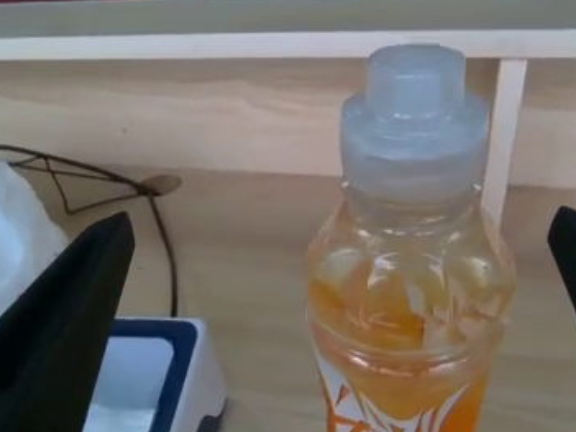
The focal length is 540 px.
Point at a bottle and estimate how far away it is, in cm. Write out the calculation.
Position in the image: (412, 275)
Edges: (309, 281), (514, 281)
Size in the image = 514 - 309 = 205 px
Real size: about 6.0 cm
Depth = focal length * real size / size in the image = 540 * 6.0 / 205 = 15.8 cm
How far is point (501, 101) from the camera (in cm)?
37.2
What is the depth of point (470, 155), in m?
0.122
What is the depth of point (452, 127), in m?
0.119
